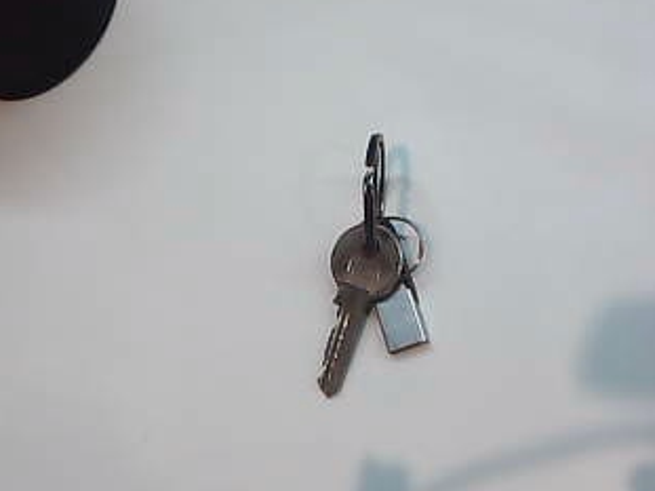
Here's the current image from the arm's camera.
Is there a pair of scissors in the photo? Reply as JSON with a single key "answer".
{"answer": "no"}
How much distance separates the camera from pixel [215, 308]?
The depth is 31.7 centimetres.
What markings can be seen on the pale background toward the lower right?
There are faint, blurry blue-grey patches and a curved band.
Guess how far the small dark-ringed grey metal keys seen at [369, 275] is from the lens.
Approximately 29.4 centimetres.
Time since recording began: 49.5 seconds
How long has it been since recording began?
It has been 49.5 seconds since recording began.
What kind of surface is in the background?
A plain, pale whitish surface
